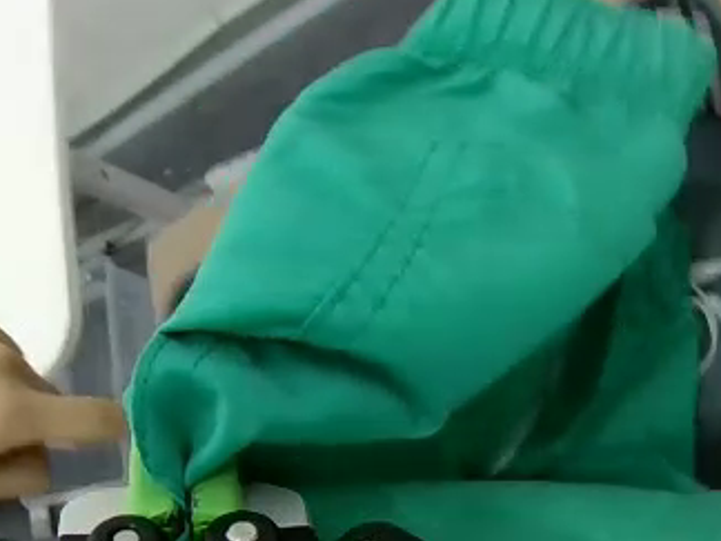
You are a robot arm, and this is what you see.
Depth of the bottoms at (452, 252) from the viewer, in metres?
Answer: It's roughly 0.16 m from the lens.
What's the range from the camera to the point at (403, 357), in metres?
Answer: Around 0.15 m.
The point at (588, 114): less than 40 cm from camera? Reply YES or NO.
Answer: YES
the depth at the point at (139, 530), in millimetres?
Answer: 108 mm from the camera.
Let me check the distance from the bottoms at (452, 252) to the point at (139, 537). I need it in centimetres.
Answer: About 8 cm, straight-line.
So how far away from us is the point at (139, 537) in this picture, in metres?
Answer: Its depth is about 0.11 m.
